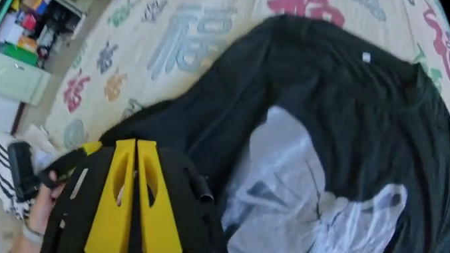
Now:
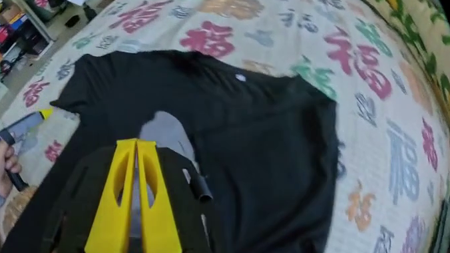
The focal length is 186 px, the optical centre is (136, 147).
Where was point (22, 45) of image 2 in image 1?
[53, 26]
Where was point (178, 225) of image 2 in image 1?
on the gripper
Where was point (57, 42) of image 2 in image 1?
[89, 16]
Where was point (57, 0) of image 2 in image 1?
out of view
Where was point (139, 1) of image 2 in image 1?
out of view
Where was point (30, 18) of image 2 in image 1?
out of view
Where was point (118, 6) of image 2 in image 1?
out of view
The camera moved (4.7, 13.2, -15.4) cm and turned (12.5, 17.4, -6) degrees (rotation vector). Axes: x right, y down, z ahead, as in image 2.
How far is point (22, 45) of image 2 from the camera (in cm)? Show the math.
Match in image 1: (53, 26)
Lens distortion: too large to triangulate
Depth by eye ≈ 206.7 cm
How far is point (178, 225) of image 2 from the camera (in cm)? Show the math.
Match in image 1: it moves with the camera, so can't triangulate
Depth by eye ≈ 6.8 cm
